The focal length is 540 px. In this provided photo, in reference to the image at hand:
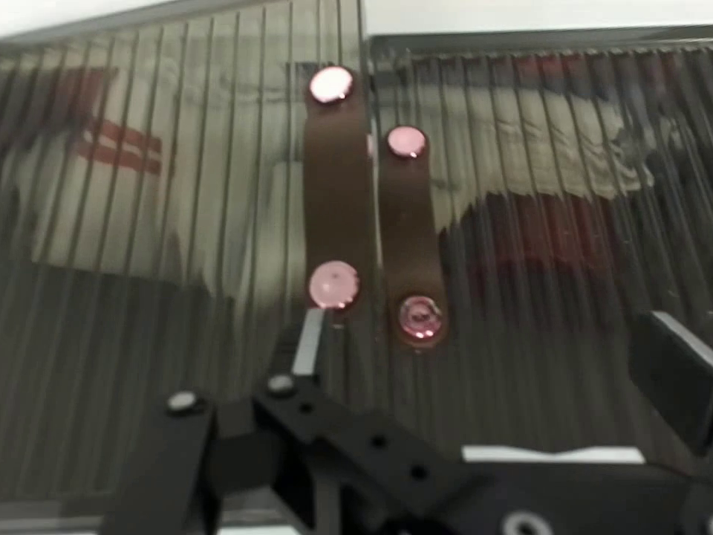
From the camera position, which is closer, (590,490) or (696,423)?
(590,490)

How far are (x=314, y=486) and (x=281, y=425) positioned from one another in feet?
0.04

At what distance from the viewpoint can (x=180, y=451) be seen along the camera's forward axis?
0.312ft

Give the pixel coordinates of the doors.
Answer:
(488, 327)

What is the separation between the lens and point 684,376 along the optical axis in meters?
0.13

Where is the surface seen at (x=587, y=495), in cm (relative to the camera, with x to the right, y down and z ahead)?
(3.7, 3.7, 8.7)

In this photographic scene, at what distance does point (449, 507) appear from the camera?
0.247 ft

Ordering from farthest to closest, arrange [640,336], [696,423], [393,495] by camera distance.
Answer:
1. [640,336]
2. [696,423]
3. [393,495]

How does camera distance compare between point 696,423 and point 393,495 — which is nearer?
point 393,495

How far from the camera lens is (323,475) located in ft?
0.32

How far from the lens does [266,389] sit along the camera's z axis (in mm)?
114

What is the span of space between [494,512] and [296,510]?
5.0 centimetres

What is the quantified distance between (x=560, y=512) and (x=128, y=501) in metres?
0.07

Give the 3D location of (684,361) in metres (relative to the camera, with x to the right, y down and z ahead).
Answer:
(0.080, 0.023, 0.130)

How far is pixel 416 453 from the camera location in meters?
0.09

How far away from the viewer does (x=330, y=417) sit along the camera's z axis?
0.340 ft

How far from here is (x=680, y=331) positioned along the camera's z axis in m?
0.14
